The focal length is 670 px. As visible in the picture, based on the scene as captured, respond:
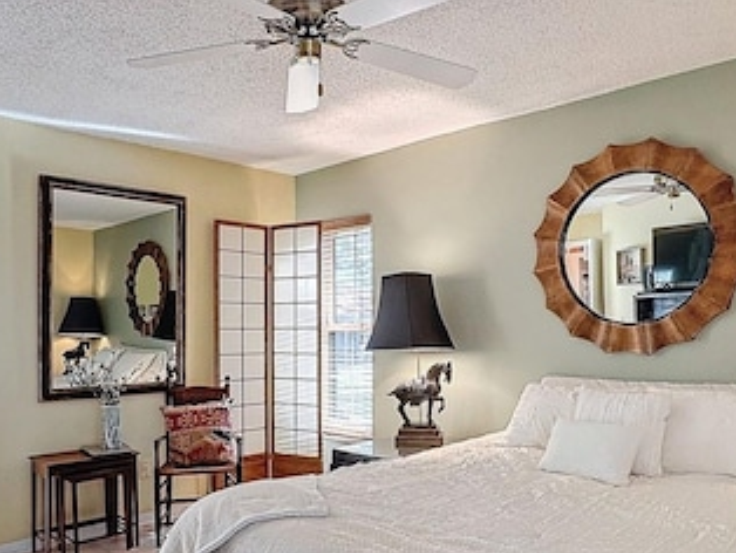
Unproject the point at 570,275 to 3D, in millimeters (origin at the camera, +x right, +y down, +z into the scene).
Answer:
(1166, 8, 3920)

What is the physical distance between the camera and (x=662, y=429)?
3.00 metres

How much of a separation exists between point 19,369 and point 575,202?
3.50 metres

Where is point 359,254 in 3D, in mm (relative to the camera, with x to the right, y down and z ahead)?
(-70, -152, 5161)

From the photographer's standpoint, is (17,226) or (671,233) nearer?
(671,233)

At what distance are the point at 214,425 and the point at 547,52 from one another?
10.2 feet

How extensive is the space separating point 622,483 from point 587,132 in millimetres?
2047

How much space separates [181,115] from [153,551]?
2707 mm

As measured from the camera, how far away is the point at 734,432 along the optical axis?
112 inches

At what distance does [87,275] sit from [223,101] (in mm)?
1567

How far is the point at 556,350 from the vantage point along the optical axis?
12.9 ft

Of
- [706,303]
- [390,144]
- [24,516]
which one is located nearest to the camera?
[706,303]

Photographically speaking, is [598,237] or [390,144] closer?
[598,237]

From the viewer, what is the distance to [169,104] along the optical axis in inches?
155

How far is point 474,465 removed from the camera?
9.82 feet

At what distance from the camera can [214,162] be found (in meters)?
5.23

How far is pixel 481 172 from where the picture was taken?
175 inches

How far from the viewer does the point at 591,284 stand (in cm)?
382

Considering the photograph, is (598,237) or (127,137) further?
(127,137)

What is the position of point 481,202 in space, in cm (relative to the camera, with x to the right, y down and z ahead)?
(73, -46, 441)

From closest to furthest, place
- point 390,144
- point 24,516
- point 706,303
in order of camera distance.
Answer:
point 706,303 < point 24,516 < point 390,144

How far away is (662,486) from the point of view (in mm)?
2656

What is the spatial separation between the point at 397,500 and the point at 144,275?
3.07m
